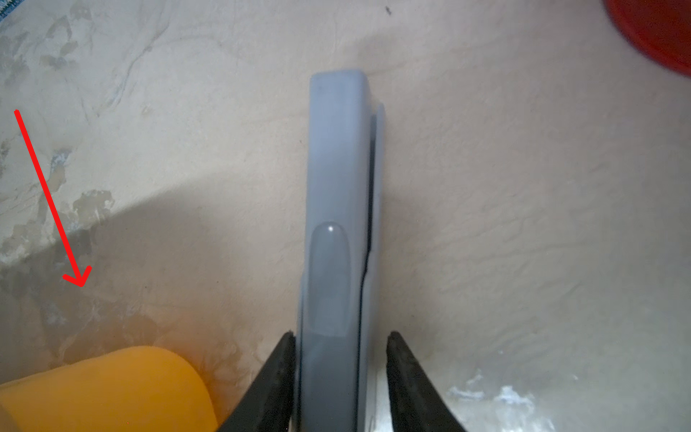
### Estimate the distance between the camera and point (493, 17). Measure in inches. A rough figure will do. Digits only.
4

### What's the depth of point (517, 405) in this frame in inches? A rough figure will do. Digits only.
4

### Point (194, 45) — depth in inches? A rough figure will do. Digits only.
6

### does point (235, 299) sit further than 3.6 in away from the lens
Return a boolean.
True

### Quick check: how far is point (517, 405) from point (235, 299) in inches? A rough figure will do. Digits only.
5

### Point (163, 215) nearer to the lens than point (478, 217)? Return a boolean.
False

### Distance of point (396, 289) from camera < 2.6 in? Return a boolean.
False

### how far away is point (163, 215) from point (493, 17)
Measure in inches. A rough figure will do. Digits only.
8

